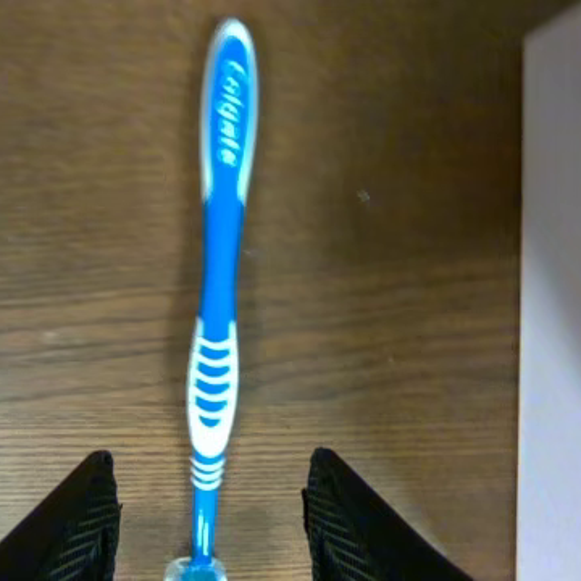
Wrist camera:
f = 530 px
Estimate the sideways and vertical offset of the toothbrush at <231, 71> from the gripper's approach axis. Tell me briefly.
It's 0.2 in right and 2.5 in up.

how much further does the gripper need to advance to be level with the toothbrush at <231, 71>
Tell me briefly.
The toothbrush at <231, 71> is 3.1 in ahead.

